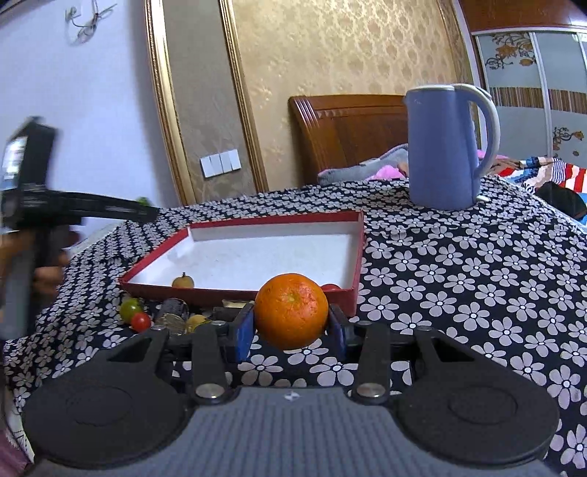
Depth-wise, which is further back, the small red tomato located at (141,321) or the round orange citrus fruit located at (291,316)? The small red tomato is deeper.
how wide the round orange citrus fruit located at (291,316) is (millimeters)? About 35 millimeters.
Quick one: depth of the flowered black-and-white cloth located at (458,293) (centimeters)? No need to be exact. It's about 24 centimeters away.
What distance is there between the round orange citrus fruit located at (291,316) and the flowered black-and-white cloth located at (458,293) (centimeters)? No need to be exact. roughly 21 centimeters
